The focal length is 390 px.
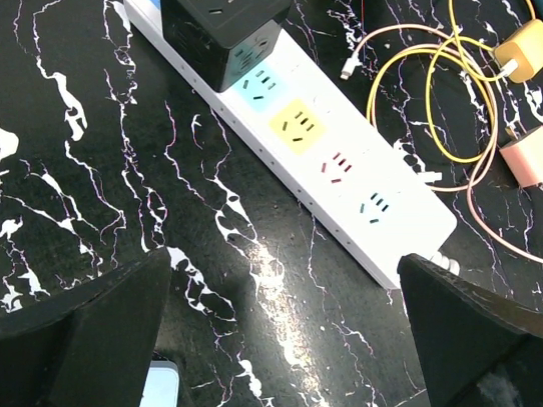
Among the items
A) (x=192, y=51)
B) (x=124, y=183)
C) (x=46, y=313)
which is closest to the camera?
(x=46, y=313)

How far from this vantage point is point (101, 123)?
290 mm

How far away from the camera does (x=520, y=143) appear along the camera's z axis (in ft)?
1.114

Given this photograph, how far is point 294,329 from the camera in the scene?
29.4 cm

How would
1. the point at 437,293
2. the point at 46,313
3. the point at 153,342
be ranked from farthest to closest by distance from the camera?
the point at 153,342 > the point at 437,293 > the point at 46,313

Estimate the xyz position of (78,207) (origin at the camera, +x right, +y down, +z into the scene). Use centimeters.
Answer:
(-13.4, 0.3, 27.7)

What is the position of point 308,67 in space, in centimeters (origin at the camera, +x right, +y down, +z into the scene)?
(2.8, -10.5, 30.0)

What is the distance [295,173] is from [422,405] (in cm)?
21.7

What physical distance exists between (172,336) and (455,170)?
0.278 meters

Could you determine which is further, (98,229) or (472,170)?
(472,170)

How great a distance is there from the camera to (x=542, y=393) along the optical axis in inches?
2.55

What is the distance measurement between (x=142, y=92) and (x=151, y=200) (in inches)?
3.28

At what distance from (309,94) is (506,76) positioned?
214mm

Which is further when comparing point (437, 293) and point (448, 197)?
point (448, 197)

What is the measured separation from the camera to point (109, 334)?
100 millimetres

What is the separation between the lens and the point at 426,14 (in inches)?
14.62

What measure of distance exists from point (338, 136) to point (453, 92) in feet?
0.492

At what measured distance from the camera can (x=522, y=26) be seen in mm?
369

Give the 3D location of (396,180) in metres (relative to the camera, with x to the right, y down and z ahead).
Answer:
(0.098, -0.018, 0.301)

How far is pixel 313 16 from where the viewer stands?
1.127ft

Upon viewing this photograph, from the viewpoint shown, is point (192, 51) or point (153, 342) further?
point (192, 51)

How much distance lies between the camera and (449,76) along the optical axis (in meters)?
0.365
